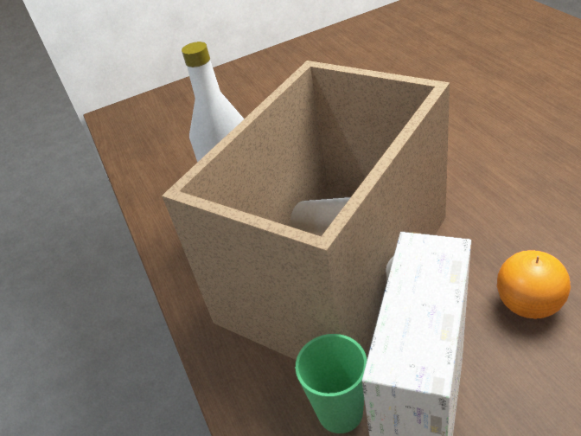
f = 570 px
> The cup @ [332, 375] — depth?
Maybe 0.629 m.
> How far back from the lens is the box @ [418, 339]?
The box @ [418, 339] sits about 0.448 m away.
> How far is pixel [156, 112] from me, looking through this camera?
About 1.180 m.
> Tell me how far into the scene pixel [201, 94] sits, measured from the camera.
About 0.696 m from the camera.
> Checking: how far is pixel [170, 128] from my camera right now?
Approximately 1.127 m.
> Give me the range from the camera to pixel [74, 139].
The camera is 2.426 m from pixel [74, 139].
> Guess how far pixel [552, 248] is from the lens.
Its depth is about 0.754 m.
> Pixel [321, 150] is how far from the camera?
Looks like 0.851 m.
